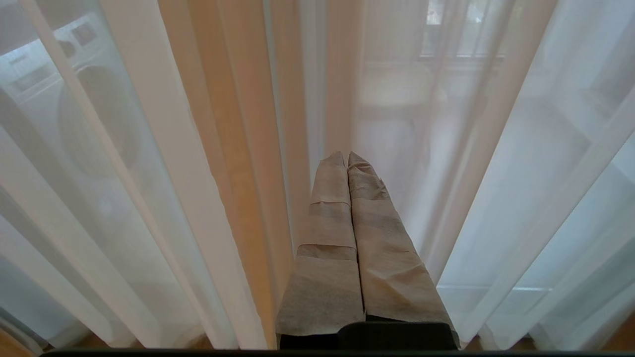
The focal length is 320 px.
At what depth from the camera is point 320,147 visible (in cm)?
63.6

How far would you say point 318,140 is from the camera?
62.4 cm

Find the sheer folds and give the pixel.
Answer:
[496, 173]

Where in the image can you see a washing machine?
(114,109)
